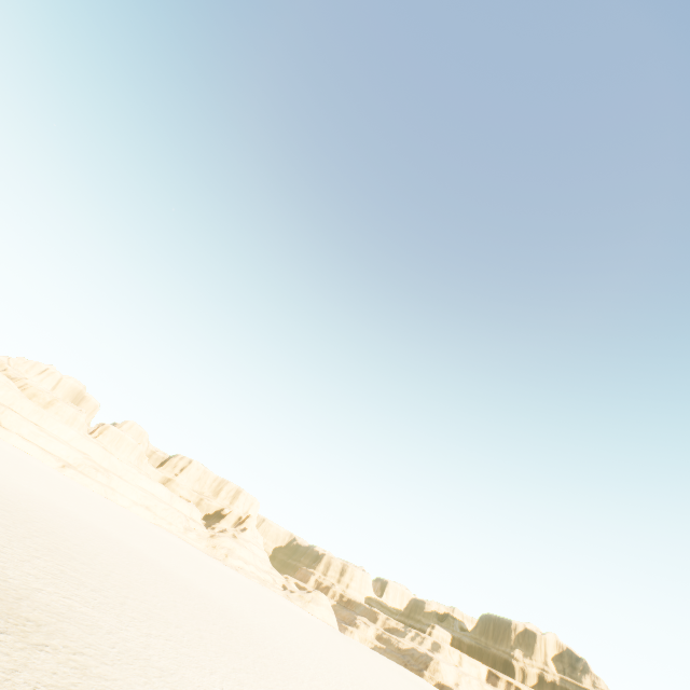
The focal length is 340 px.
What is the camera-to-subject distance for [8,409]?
68.8 m

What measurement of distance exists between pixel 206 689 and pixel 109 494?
277ft

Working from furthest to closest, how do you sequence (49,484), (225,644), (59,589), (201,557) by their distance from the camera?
(201,557) > (49,484) > (225,644) > (59,589)

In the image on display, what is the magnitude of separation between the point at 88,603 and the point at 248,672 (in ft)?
22.1

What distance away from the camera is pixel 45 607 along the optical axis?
29.7ft

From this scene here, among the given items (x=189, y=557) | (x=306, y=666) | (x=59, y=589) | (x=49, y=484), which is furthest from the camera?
(x=189, y=557)

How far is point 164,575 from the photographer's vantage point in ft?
79.0

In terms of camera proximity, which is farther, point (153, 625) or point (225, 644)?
point (225, 644)

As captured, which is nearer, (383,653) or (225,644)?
(225,644)

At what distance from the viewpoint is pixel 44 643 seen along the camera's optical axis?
7395mm

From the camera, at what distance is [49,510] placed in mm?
23312

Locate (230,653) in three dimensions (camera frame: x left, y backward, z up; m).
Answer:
(4.80, -14.44, -12.93)

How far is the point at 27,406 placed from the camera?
73.8 m

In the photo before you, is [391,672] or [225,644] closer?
[225,644]

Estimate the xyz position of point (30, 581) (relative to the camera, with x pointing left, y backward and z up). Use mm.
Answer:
(9223, -10125, -6945)

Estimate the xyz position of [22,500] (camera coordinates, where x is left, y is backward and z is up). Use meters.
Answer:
(19.93, -21.30, -9.62)

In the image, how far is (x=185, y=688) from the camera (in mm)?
9062

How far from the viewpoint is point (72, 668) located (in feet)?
23.1

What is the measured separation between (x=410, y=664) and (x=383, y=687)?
53564 millimetres

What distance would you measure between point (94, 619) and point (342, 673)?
2443 centimetres

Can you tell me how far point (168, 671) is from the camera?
31.1ft

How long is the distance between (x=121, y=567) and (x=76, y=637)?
12.8 meters

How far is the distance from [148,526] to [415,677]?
56100 mm
